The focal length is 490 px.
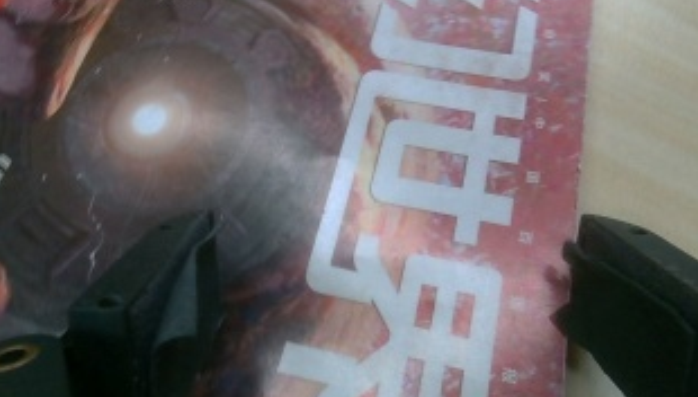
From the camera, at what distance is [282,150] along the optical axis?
0.361ft

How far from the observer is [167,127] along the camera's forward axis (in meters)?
0.119

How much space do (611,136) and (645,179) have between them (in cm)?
1.3

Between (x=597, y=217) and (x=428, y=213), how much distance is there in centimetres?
3.0

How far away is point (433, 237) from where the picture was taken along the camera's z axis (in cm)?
9.6

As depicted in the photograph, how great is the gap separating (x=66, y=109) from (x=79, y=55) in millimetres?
18

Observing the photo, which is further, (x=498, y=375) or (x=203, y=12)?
(x=203, y=12)

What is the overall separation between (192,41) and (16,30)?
0.173 feet

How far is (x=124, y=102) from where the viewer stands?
125 millimetres

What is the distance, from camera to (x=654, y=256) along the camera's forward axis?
72 millimetres

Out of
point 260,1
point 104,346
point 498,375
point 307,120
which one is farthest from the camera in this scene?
point 260,1

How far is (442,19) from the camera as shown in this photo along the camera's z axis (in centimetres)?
12.7

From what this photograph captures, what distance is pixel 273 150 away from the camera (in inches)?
4.35

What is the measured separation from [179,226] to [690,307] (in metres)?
0.077

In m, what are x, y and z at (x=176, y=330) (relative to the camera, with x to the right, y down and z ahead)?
(-0.024, 0.019, 0.069)

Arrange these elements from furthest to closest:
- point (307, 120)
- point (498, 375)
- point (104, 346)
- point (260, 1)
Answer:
point (260, 1)
point (307, 120)
point (498, 375)
point (104, 346)

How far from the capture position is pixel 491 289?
3.58 inches

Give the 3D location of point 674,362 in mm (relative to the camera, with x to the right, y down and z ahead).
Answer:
(44, 22, 65)

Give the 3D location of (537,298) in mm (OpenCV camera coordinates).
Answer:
(35, 19, 90)

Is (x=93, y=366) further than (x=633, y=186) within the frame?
No

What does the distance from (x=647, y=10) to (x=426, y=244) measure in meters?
0.098

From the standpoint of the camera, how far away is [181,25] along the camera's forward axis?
13.6 centimetres

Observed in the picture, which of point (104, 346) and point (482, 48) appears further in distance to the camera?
point (482, 48)
